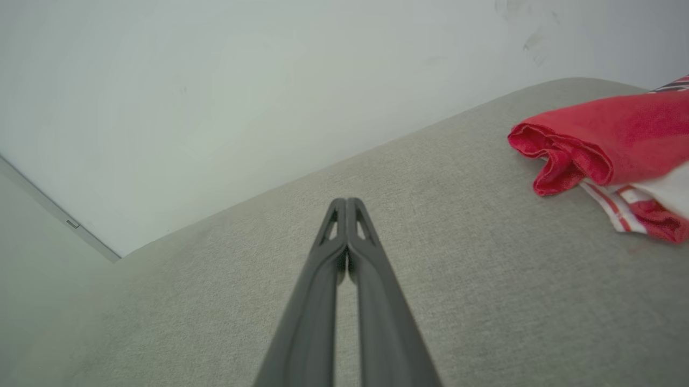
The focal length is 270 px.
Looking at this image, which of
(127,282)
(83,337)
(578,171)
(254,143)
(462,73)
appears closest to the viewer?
(578,171)

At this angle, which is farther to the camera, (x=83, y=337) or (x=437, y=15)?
(x=437, y=15)

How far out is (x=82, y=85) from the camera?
644mm

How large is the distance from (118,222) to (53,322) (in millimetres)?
440

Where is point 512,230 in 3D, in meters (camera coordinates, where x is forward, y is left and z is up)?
(0.216, -0.141, -0.035)

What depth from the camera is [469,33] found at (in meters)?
0.54

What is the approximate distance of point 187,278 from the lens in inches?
14.58

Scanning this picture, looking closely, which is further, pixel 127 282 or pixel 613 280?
pixel 127 282

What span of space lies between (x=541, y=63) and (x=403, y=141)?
39.9cm

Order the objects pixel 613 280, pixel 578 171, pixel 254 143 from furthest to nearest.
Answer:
pixel 254 143 > pixel 578 171 > pixel 613 280

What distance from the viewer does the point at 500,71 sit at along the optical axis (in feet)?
1.87

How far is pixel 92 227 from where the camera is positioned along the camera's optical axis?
89.2 centimetres

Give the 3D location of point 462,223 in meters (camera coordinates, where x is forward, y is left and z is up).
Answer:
(0.242, -0.111, -0.032)

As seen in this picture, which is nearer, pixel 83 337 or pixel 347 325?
pixel 347 325

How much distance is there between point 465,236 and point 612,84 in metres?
0.35

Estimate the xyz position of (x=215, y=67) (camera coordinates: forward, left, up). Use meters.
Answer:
(0.602, 0.296, 0.282)

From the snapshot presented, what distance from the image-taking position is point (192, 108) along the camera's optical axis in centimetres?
65.3

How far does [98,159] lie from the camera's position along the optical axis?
0.75m

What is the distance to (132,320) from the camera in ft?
1.14

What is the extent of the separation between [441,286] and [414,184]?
0.14 m

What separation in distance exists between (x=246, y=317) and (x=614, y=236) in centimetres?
31.8

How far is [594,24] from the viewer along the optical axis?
1.689 ft

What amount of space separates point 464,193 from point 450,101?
415 mm
